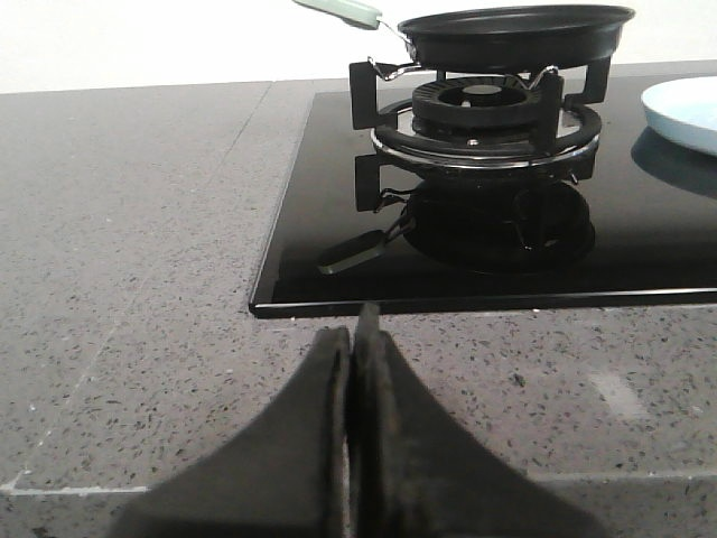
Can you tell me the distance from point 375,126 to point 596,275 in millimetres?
225

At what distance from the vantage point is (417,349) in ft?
0.718

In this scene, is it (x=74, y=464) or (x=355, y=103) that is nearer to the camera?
(x=74, y=464)

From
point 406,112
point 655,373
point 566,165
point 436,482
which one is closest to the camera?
point 436,482

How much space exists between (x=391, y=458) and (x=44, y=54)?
759 millimetres

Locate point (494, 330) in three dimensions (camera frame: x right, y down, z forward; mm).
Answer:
(56, 35, 227)

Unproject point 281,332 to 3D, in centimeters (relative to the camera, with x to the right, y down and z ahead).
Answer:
(-3.3, 3.7, 23.3)

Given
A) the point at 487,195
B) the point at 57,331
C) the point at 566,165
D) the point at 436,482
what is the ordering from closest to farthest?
1. the point at 436,482
2. the point at 57,331
3. the point at 487,195
4. the point at 566,165

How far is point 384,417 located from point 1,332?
229 mm

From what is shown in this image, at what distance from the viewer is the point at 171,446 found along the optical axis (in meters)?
0.182

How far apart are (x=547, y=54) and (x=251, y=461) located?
334 millimetres

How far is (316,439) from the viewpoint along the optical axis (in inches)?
2.85

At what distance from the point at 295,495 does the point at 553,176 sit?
0.336 metres

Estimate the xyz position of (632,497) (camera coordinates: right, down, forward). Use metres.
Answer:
(0.078, 0.073, 0.159)

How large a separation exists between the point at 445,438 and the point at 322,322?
0.550 ft

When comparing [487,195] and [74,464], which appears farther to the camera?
[487,195]

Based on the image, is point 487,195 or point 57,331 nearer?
point 57,331

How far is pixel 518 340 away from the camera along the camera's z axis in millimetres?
220

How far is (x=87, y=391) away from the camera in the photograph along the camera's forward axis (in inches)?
8.17

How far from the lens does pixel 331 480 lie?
65 millimetres

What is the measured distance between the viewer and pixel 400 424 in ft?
0.258

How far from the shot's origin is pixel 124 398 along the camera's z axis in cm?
20.3

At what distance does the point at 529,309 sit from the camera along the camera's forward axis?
23.9 cm
